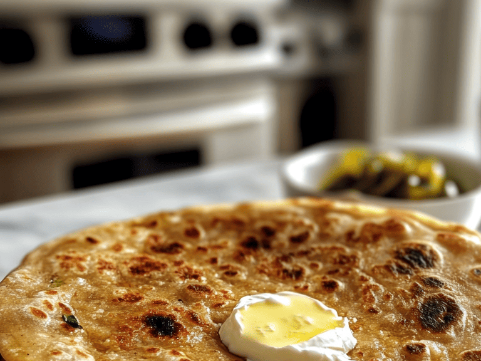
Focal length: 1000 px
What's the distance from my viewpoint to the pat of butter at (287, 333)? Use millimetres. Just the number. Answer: 355
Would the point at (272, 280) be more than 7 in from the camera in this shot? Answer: Yes.
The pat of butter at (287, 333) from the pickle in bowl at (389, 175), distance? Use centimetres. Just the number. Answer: 19.5
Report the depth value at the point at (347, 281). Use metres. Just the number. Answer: 0.399
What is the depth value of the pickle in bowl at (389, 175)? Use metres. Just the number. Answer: 0.529
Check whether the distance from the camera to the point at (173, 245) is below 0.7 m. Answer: Yes.
